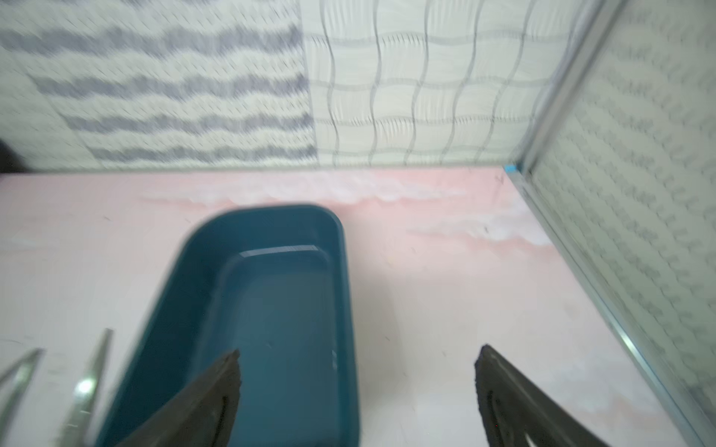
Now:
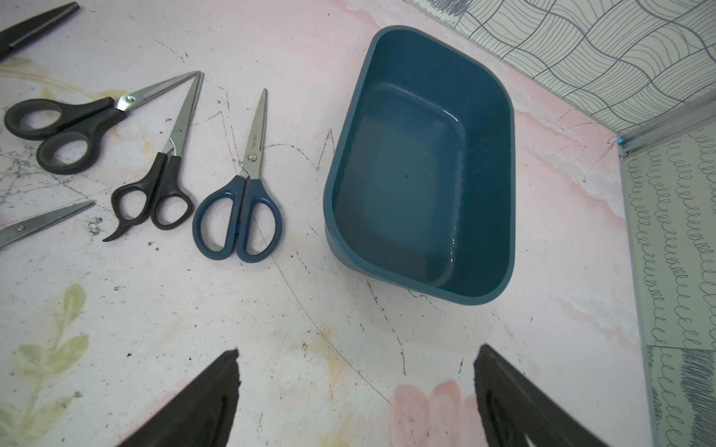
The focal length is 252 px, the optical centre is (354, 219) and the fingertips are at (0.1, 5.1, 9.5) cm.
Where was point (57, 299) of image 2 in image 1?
out of view
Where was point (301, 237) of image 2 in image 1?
out of view
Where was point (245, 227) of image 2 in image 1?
out of view
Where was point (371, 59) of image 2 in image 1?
[174, 264]
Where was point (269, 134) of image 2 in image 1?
[105, 377]
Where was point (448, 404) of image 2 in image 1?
out of view
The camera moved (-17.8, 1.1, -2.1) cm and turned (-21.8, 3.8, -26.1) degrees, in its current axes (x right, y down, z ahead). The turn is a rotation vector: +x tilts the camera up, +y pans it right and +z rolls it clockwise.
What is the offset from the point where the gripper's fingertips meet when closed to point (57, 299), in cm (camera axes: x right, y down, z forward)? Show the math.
Same point in image 1: out of view, so can't triangulate
Depth ≈ 16.9 cm
Right of the camera ≈ -20.0 cm
Down from the camera ≈ 5.1 cm
From the fingertips = (right, down, depth) − fingertips = (-20.0, 5.1, 16.9) − (0.1, 5.1, 9.5) = (-20.1, 0.0, 7.4) cm
Between the fingers? no
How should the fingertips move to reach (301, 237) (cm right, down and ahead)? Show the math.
Same point in image 1: out of view, so can't triangulate
Depth ≈ 23.0 cm
Right of the camera = (x − centre x) × depth ÷ focal length = (301 − 354) × 23.0 ÷ 252 = -4.8 cm
Down from the camera = (y − centre y) × depth ÷ focal length = (237 − 219) × 23.0 ÷ 252 = 1.6 cm
From the fingertips = (right, down, depth) − fingertips = (-4.8, 1.6, 23.0) − (0.1, 5.1, 9.5) = (-4.9, -3.5, 13.5) cm
Between the fingers? no
